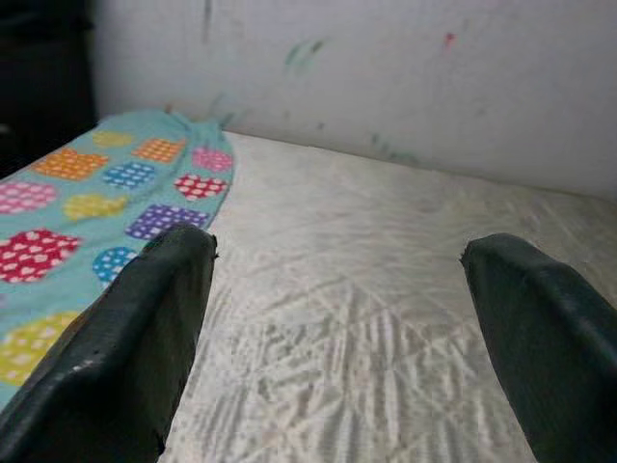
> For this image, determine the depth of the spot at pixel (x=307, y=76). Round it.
46 inches
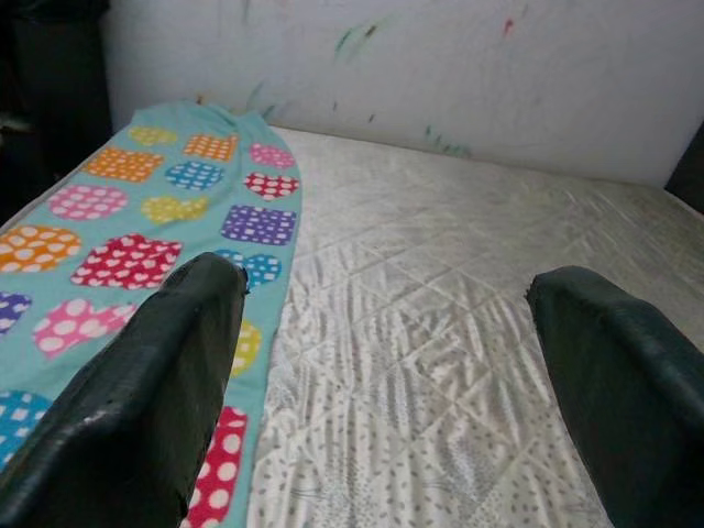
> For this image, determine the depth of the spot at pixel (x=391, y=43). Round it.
47 inches
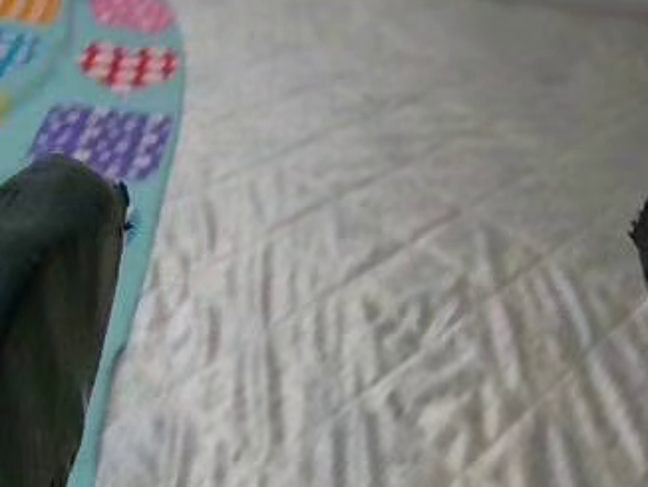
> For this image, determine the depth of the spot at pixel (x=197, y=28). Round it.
40 inches
